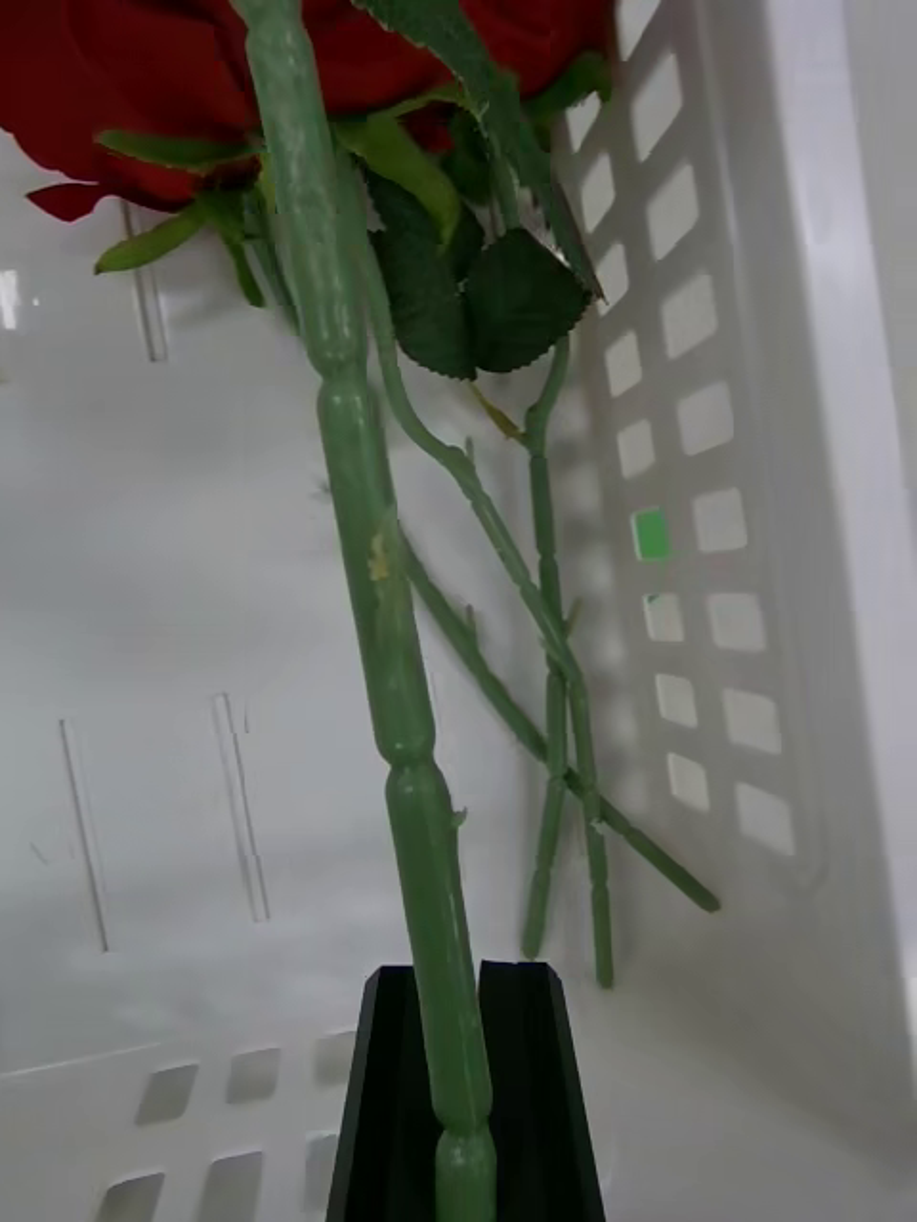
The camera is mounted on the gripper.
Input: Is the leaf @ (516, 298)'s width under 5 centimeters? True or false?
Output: true
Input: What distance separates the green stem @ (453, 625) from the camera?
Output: Maybe 23.5 centimeters.
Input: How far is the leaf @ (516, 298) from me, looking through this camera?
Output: About 20.6 centimeters from the camera.
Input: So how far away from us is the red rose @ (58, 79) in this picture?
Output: 16.4 centimeters.
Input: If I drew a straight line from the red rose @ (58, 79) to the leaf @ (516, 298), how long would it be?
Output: Somewhere around 11.7 centimeters.
